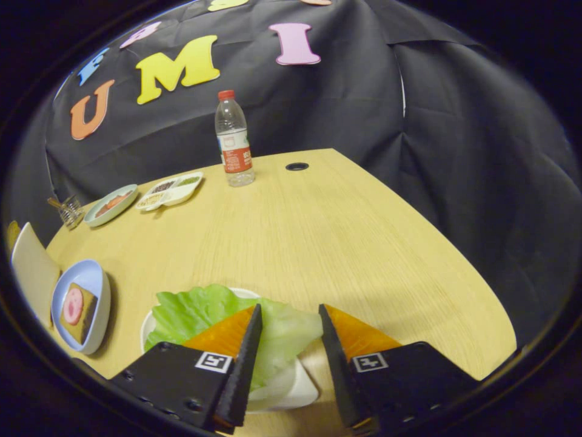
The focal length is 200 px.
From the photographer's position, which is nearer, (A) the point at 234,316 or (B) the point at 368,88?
(A) the point at 234,316

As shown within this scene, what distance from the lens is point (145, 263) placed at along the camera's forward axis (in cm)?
22.9

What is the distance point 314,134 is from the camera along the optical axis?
694mm

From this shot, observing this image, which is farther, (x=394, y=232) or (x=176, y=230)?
(x=176, y=230)

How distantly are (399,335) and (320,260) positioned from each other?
13.0 centimetres

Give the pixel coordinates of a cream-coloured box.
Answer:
(33,272)

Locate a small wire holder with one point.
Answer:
[68, 210]

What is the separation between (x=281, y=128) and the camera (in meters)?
0.661

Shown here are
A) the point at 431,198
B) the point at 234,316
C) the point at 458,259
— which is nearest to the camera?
the point at 234,316

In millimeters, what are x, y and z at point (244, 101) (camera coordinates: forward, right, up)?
(568, -173, 483)

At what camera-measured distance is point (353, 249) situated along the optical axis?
0.724 ft

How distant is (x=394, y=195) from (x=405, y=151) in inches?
20.63

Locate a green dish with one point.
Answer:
(110,205)

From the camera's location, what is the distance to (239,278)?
0.205 meters

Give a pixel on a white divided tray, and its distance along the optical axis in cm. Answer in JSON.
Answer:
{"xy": [171, 191], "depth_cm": 40.2}

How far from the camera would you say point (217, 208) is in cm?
34.0

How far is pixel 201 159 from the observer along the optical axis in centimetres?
66.4

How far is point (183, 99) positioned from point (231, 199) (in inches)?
22.45

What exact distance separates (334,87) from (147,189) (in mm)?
774

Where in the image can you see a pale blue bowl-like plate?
[98,303]

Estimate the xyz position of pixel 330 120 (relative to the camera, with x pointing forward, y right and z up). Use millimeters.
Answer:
(661, 150, 439)

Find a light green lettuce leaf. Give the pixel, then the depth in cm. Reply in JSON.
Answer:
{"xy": [207, 312], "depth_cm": 13.6}

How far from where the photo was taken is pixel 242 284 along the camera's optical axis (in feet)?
0.643
